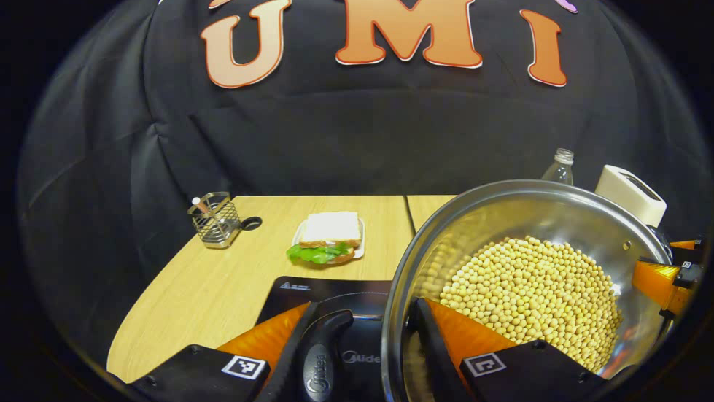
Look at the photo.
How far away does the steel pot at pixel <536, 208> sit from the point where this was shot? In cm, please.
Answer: 17.2cm
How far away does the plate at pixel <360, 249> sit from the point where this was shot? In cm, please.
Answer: 41.0cm
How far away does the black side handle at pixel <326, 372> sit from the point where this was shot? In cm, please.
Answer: 7.1cm
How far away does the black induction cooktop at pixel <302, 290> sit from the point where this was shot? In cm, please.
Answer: 28.2cm
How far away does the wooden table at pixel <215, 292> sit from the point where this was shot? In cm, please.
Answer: 30.6cm
